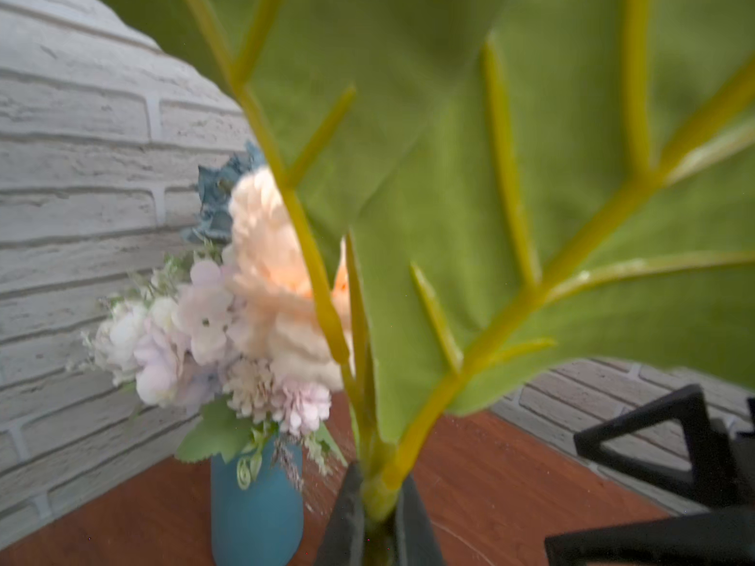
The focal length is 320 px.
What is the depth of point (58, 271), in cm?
34.6
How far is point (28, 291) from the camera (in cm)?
33.3
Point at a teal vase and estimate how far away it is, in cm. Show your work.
Position in the image: (257, 516)
Endpoints: (211, 503), (302, 502)
Size in pixels = sqrt((302 - 211)^2 + (503 - 502)^2) = 91 px
Actual size: about 9.0 cm
Depth = focal length * actual size / size in pixels = 320 * 9.0 / 91 = 31.6 cm
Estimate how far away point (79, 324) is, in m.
0.37
